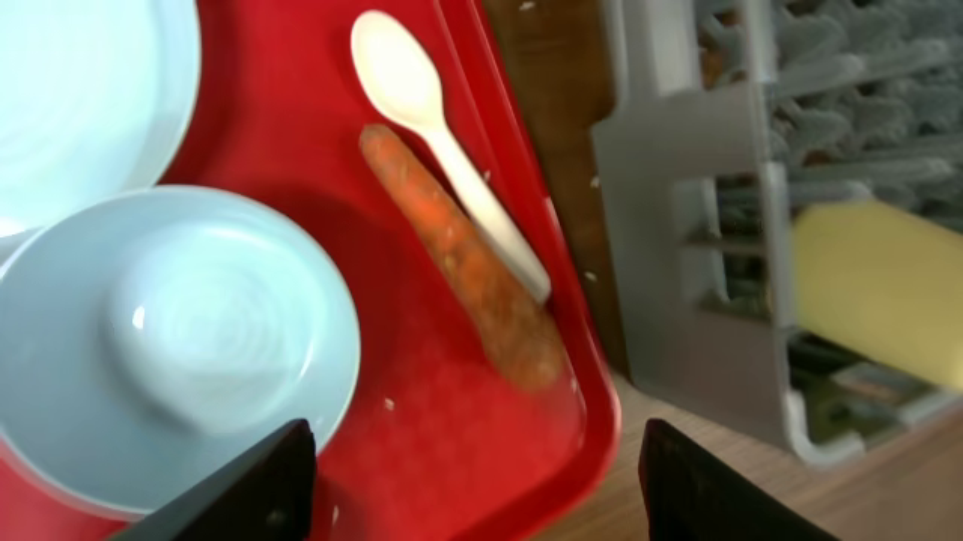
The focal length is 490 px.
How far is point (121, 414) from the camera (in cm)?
19.8
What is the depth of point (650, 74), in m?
0.217
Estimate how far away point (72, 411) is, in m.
0.181
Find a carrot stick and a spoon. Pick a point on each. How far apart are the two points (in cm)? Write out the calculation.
Carrot stick: at (516, 329), depth ≈ 22.3 cm
Spoon: at (399, 77), depth ≈ 22.0 cm
Offset across the image ≈ 12.6 cm
Depth offset = 22.3 − 22.0 = 0.3 cm
Total distance = √(offset across the image² + depth offset²) = √(12.6² + 0.3²) = 12.6 cm
